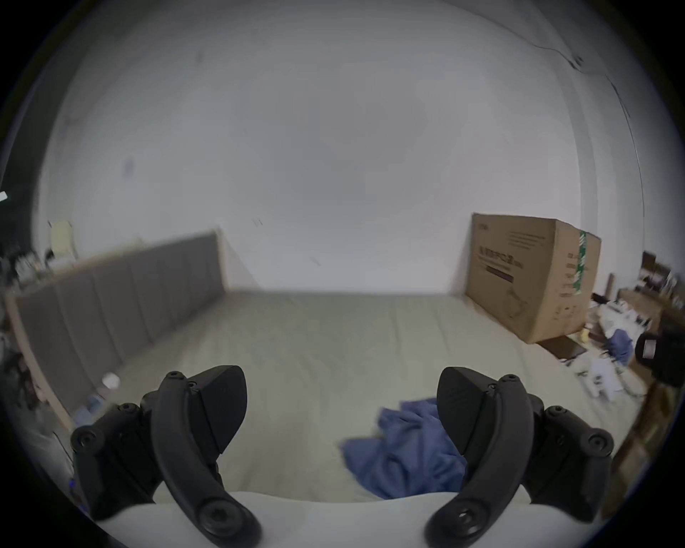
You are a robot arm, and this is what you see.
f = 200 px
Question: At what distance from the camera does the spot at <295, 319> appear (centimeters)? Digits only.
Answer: 90.4

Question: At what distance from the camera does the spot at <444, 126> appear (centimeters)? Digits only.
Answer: 87.2

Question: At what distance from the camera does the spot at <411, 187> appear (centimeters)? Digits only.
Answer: 99.2

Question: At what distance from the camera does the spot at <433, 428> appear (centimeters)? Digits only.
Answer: 31.7

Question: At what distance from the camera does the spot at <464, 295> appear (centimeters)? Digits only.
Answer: 112.8

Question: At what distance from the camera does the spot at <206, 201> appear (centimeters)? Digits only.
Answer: 103.6

